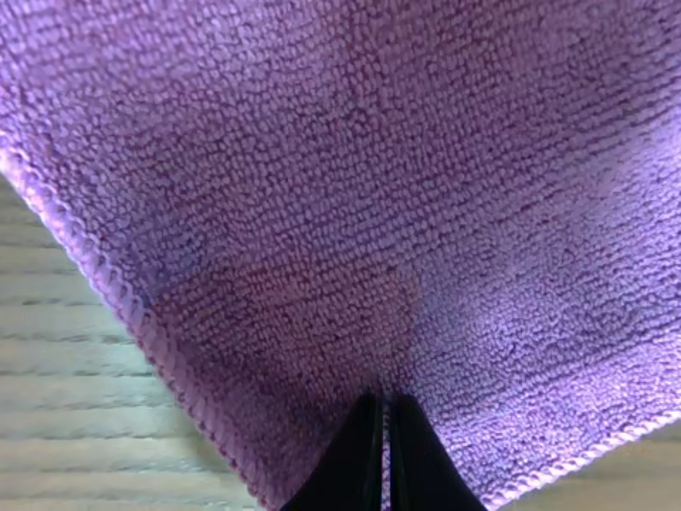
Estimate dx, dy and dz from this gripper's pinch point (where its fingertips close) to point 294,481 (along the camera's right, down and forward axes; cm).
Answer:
(-1.7, 1.3, 0.0)

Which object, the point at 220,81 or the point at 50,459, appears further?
the point at 50,459

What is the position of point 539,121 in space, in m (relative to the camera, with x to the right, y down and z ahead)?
(0.035, -0.024, 0.078)

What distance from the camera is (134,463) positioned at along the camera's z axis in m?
0.097

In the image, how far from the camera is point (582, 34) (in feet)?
0.242

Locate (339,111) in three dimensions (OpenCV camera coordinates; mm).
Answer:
(0, -24, 76)

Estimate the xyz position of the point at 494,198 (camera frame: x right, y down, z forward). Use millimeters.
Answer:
(28, -10, 82)

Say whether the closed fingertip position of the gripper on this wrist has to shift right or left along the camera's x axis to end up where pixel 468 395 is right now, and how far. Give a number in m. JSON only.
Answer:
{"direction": "right", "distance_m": 0.018}

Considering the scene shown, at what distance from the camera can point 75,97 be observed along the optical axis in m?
0.075

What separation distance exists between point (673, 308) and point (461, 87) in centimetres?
6.3

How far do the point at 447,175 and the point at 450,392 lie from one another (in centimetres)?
4.3

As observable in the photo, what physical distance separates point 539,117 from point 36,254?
0.293 feet

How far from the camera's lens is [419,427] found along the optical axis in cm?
7.5

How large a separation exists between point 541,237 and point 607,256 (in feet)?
0.049

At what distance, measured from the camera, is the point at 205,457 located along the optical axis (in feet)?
0.316

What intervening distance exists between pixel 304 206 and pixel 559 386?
0.208ft

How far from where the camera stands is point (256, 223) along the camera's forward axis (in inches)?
3.21

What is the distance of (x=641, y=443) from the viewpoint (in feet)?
0.330

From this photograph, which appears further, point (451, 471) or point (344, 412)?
point (344, 412)

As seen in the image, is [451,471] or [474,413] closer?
[451,471]

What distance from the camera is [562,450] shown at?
96 millimetres

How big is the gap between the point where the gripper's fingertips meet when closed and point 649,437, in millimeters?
65

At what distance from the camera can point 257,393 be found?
90mm
